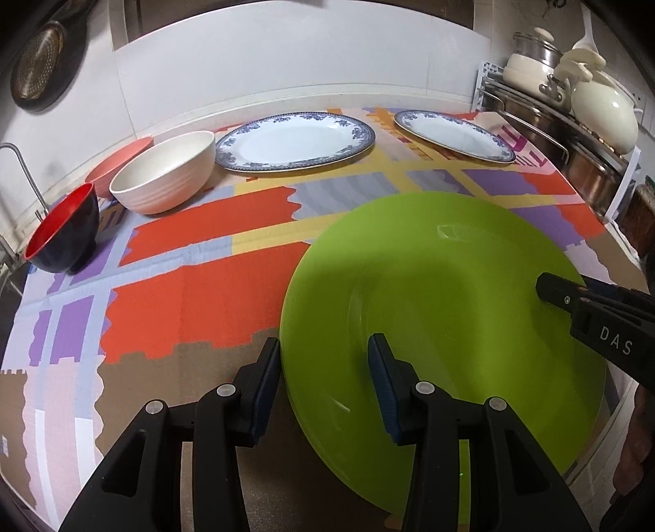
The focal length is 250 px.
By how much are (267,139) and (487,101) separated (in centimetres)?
48.3

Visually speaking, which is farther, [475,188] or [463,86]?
[463,86]

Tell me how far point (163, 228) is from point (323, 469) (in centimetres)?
23.3

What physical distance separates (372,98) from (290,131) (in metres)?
0.189

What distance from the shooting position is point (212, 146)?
205 mm

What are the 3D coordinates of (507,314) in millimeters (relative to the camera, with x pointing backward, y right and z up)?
(-132, 119, -24)

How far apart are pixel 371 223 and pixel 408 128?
262 millimetres

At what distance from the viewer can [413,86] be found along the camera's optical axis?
0.378 meters

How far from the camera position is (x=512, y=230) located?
0.501 ft

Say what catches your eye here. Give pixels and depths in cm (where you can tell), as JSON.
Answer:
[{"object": "cream bowl", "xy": [164, 176], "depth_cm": 17.0}, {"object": "red-and-black bowl", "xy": [62, 233]}, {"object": "pink bowl", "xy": [119, 164]}, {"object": "large green plate", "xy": [450, 307], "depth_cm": 13.9}, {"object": "pan", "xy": [37, 70]}]

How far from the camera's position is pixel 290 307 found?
120 millimetres

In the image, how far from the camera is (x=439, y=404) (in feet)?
0.217

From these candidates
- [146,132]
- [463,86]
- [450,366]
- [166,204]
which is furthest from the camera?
[463,86]

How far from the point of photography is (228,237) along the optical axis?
0.617 ft

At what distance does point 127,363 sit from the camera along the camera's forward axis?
0.400 ft

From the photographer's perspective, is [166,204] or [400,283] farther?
[166,204]

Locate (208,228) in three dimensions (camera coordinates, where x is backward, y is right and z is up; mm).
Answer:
(-197, -100, 42)

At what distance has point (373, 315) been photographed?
13.4cm
